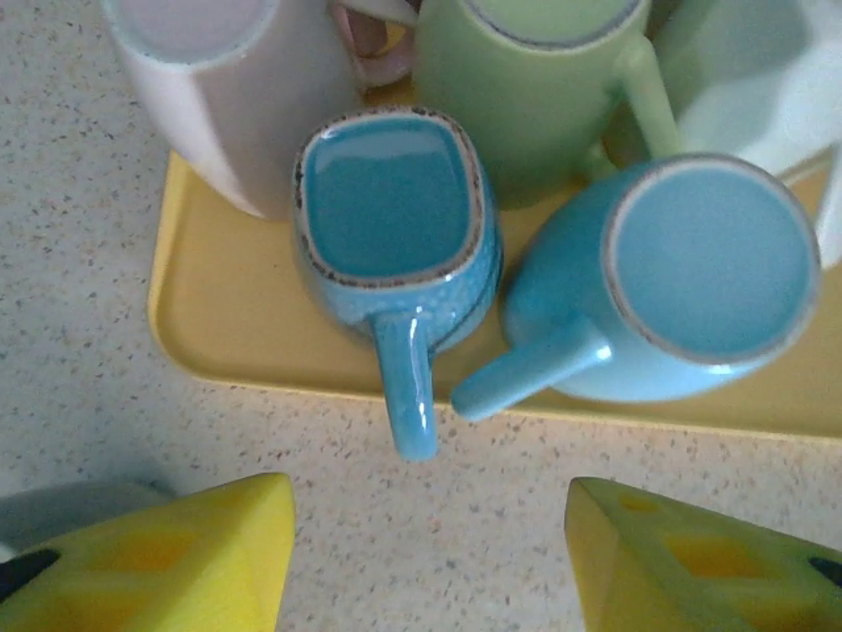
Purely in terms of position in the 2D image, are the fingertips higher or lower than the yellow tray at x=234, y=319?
lower
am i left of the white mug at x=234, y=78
no
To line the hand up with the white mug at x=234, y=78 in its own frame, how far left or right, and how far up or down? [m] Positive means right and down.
(-0.057, -0.067)
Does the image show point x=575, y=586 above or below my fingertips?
below
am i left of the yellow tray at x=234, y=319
no
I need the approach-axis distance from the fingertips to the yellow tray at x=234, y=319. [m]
0.141
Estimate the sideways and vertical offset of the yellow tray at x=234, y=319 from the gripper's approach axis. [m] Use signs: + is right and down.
(-0.090, 0.036)
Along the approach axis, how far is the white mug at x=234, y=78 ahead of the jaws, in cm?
9.5
